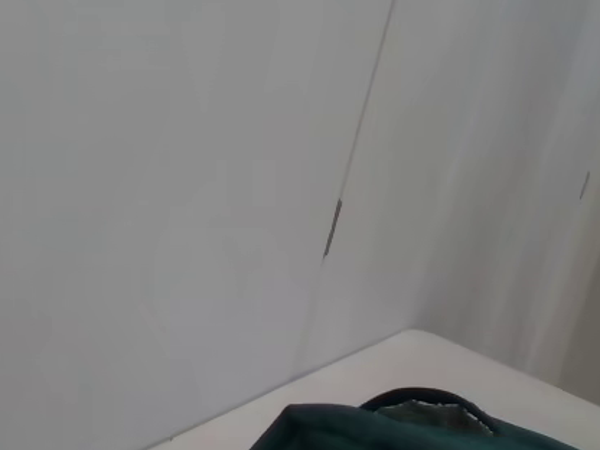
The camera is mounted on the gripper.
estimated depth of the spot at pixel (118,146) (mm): 406
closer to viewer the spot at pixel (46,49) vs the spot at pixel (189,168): spot at pixel (46,49)
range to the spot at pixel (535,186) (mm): 1020
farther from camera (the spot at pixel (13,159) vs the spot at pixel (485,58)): spot at pixel (485,58)
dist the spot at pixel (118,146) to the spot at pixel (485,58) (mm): 432
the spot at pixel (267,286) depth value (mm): 567
